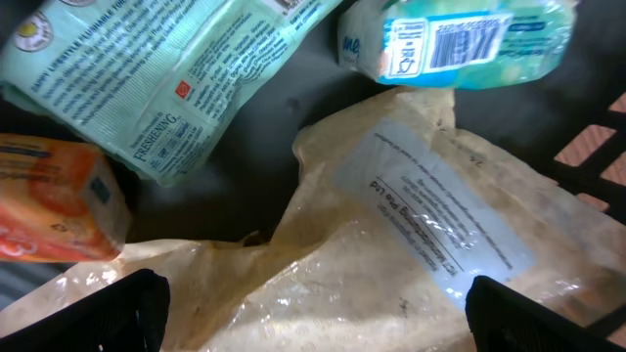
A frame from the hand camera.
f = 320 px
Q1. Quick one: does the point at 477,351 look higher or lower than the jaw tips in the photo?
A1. Lower.

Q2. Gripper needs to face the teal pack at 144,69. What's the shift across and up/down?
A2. 5.6cm left, 5.8cm up.

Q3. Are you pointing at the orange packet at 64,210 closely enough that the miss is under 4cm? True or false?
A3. False.

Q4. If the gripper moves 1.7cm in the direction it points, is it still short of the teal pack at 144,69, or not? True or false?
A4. True.

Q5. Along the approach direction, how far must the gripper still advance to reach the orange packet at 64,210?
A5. Approx. 1.6cm.

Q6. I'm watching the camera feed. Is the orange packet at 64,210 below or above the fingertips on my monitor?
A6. Above.

